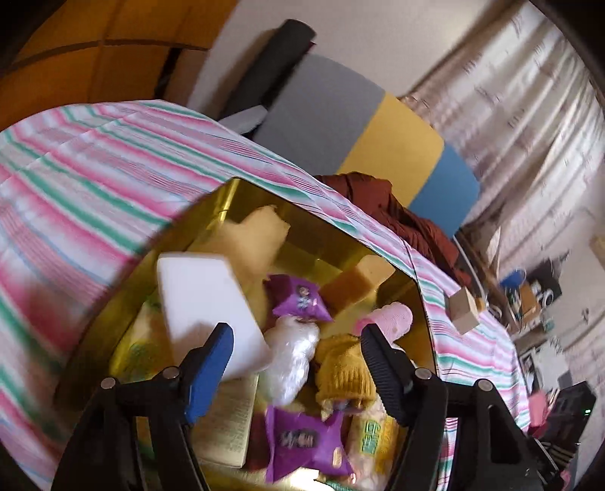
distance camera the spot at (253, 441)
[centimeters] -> 11.3 cm.
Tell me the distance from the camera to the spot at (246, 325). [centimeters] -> 13.7 cm.
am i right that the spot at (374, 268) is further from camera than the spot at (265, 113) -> No.
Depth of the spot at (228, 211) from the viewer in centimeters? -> 26.6 cm.
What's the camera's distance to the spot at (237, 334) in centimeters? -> 12.9 cm.
